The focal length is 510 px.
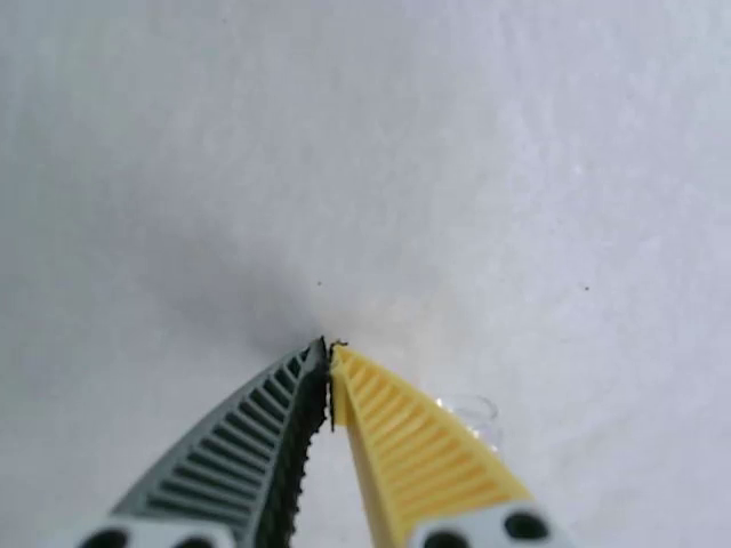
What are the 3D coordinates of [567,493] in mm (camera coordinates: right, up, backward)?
(58, -63, -150)

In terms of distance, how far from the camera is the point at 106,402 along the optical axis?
13.4 cm

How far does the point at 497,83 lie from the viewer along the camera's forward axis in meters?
0.13

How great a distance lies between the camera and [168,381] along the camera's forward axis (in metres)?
0.14

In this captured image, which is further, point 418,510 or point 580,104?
point 580,104

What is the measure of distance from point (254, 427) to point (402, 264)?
0.193 ft

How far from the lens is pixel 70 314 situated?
0.13 m

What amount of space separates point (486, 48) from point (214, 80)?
0.07 m

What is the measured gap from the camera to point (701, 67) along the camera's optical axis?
137 mm

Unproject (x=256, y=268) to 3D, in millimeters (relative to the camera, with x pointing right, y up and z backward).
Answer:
(-29, 2, -133)

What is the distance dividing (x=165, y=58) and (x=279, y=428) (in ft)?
0.30

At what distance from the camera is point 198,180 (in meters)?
0.13

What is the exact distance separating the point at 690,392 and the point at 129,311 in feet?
0.52

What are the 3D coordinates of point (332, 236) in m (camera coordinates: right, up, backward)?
(-0.009, 0.010, -0.134)

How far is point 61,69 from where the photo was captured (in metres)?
0.12

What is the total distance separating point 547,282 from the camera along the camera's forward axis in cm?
14.1

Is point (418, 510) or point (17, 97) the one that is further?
point (17, 97)

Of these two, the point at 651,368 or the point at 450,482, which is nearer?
the point at 450,482

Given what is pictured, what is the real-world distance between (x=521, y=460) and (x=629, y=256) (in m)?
0.07

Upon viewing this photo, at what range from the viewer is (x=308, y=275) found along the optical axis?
0.14m

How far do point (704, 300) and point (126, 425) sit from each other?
16.2 centimetres
